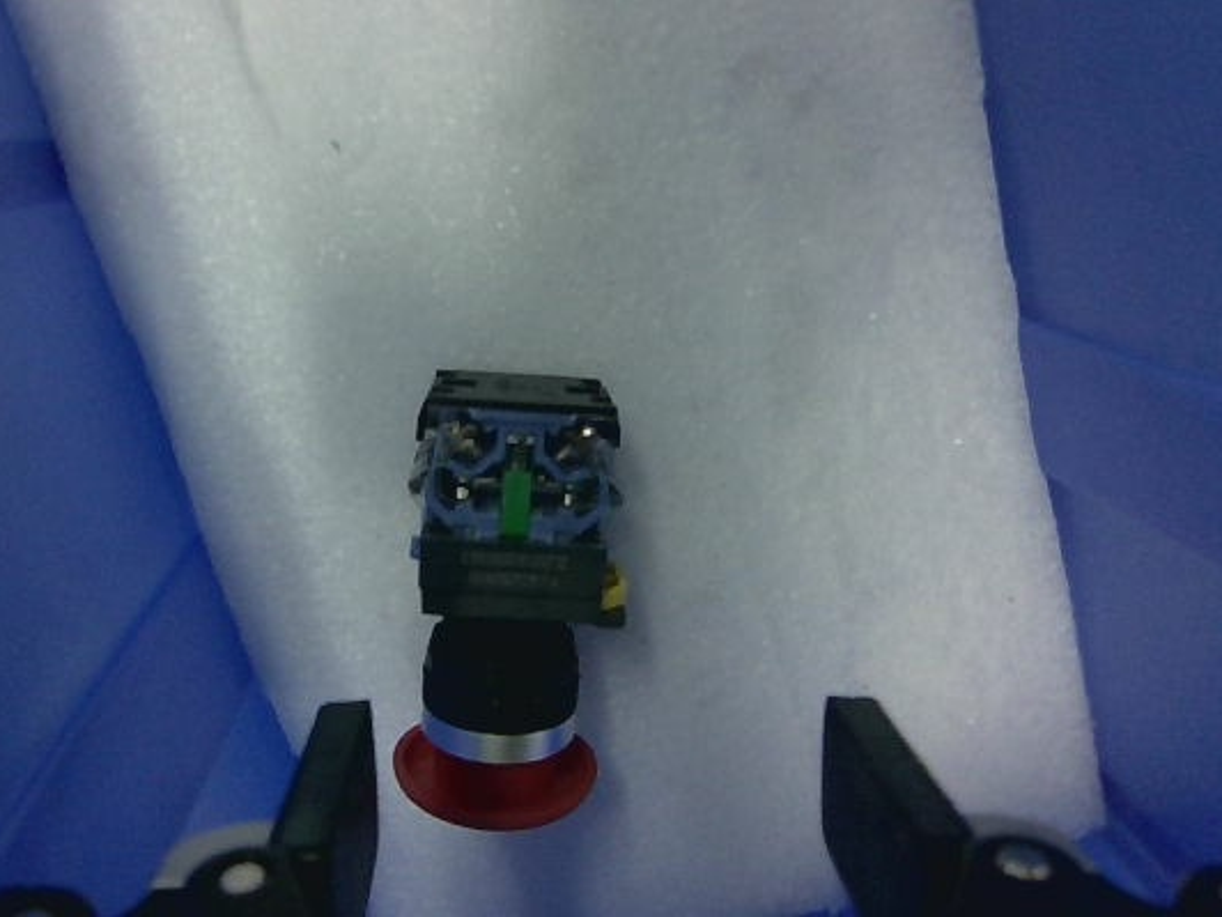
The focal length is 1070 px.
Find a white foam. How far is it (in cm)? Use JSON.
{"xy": [605, 95], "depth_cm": 20.1}
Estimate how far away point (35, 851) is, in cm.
14.5
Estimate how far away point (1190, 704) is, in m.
0.192
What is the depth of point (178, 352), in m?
0.211
